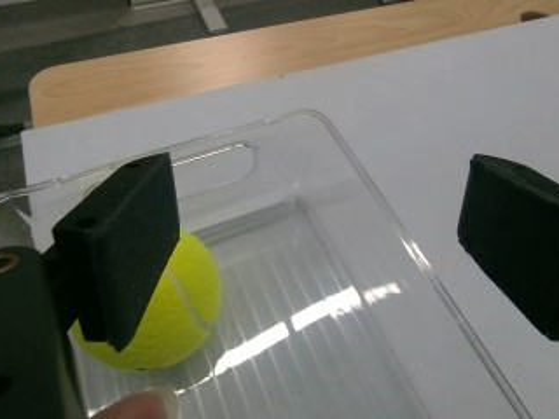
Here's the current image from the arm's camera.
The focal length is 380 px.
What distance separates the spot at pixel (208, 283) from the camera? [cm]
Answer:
Somewhere near 17.0 centimeters.
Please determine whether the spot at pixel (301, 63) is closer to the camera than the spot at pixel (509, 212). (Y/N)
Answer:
N
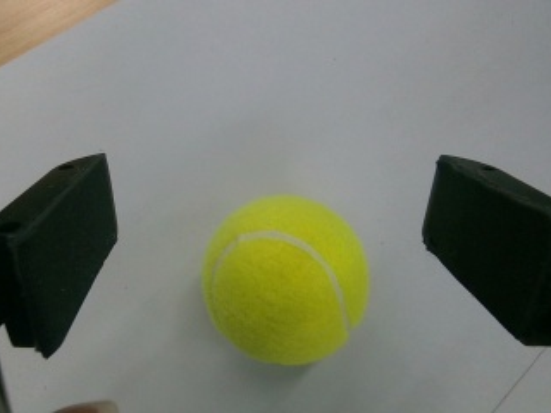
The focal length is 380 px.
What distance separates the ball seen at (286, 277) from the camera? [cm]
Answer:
Somewhere near 12.4 centimeters.
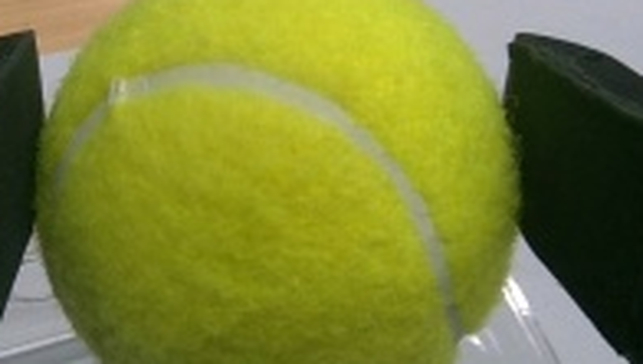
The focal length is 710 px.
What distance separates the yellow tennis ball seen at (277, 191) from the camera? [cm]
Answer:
Somewhere near 7.0 centimeters.
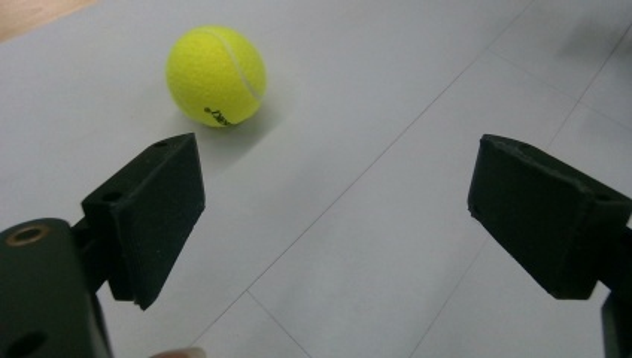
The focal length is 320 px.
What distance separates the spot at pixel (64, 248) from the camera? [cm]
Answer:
Somewhere near 6.0 centimeters.
